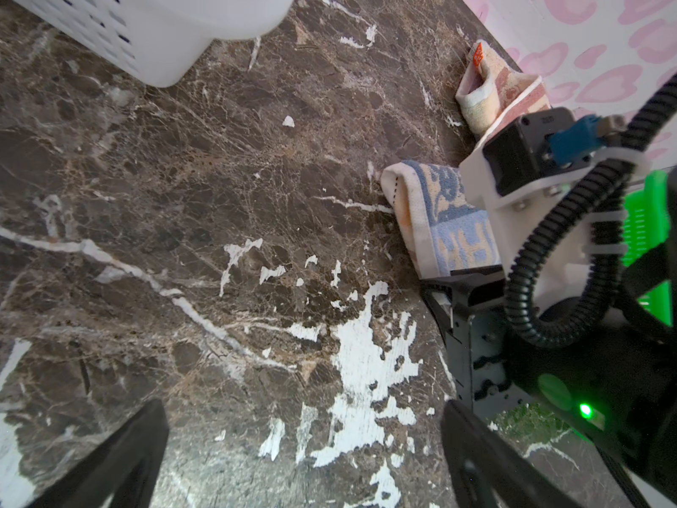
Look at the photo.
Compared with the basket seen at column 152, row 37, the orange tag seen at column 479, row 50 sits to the right in the photo.
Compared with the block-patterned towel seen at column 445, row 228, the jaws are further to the left in the image.
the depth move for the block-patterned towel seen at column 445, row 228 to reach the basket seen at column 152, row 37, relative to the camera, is closer
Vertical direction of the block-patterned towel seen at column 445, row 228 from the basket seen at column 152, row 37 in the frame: down
